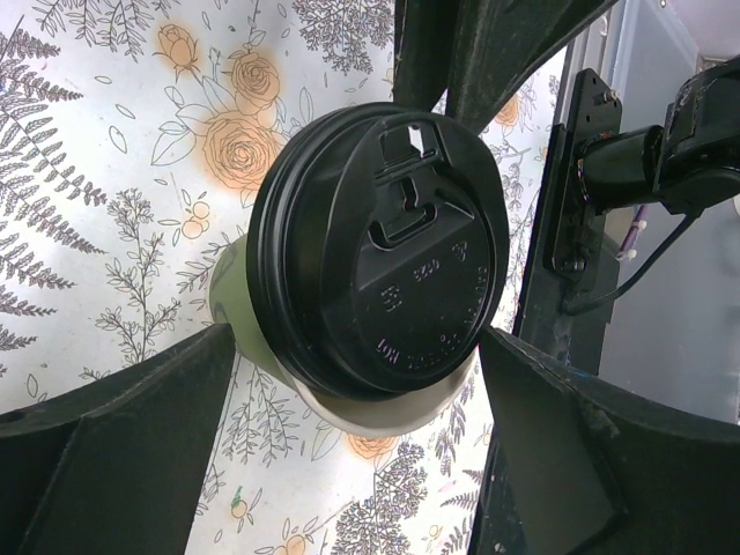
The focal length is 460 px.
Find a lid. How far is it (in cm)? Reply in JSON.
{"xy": [378, 253], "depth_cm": 11.4}
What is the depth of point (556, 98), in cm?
39.5
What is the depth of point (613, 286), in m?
0.439
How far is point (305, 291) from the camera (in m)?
0.108
